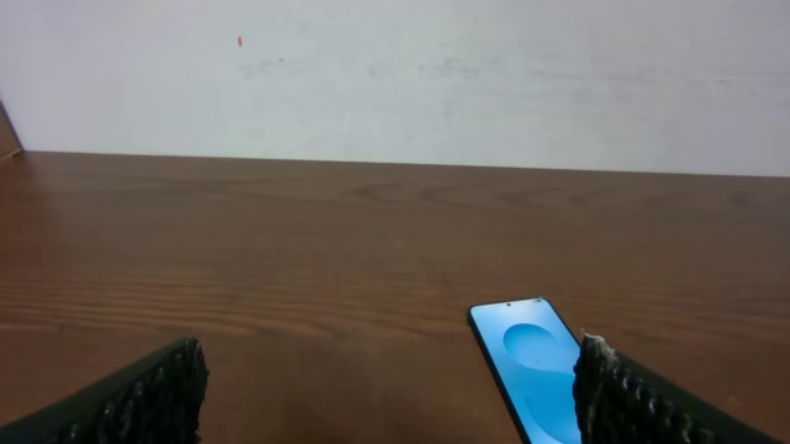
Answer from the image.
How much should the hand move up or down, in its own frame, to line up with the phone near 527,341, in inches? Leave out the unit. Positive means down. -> 5.9
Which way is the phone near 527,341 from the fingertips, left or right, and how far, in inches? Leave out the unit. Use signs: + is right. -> 4.0
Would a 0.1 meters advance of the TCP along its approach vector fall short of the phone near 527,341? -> yes
